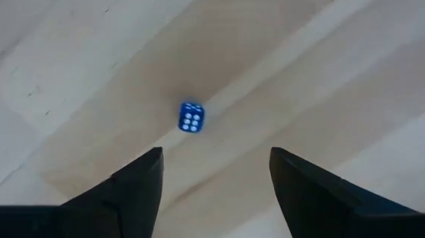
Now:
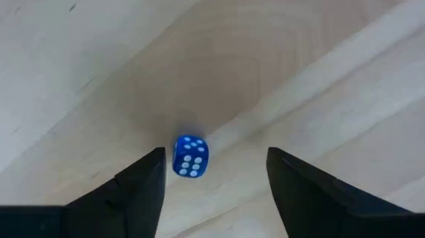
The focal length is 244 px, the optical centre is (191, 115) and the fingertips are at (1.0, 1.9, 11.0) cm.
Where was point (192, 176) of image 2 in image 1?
[192, 131]
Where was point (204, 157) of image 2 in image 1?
[201, 115]
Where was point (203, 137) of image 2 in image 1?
[202, 102]
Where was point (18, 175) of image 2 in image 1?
[63, 137]
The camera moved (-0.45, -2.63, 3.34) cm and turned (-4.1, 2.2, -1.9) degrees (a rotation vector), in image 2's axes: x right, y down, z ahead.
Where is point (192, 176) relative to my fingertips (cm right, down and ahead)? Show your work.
Same point in image 1: (192, 131)
Lens distortion: small
Without the rotation = (192, 131) rotated by (4.1, -2.2, 1.9) degrees = (182, 113)
Disparity in y = 113 - 176 = -63 px
Pixels from centre = 113 - 115 = -2 px
Depth = (focal length * move down - pixels from centre * move ahead) / disparity = (244 * (-2.63) - (-2) * 3.34) / (-63) = (-641.72 - (-6.68)) / (-63) = -635.04 / (-63) = 10.1 cm
Right of the camera = (x - centre x) * depth / focal length = (192 - 191) * 10.1 / 244 = 0.0 cm
Down from the camera = (y - centre y) * depth / focal length = (176 - 115) * 10.1 / 244 = 2.5 cm
From the fingertips = (right, down, depth) - fingertips = (0.0, 2.5, 10.1) - (1.0, 1.9, 11.0) = (-1.0, 0.6, -0.9) cm
Between the fingers? yes
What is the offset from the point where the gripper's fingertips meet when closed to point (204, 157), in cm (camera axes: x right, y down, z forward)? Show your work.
Same point in image 1: (201, 115)
Lens distortion: small
Without the rotation = (201, 115) rotated by (4.1, -2.2, 1.9) degrees = (192, 98)
Disparity in y = 98 - 157 = -59 px
Pixels from centre = 98 - 115 = -17 px
Depth = (focal length * move down - pixels from centre * move ahead) / disparity = (244 * (-2.63) - (-17) * 3.34) / (-59) = (-641.72 - (-56.78)) / (-59) = -584.94 / (-59) = 9.9 cm
Right of the camera = (x - centre x) * depth / focal length = (204 - 191) * 9.9 / 244 = 0.5 cm
Down from the camera = (y - centre y) * depth / focal length = (157 - 115) * 9.9 / 244 = 1.7 cm
From the fingertips = (right, down, depth) - fingertips = (0.5, 1.7, 9.9) - (1.0, 1.9, 11.0) = (-0.5, -0.2, -1.1) cm
Between the fingers? yes
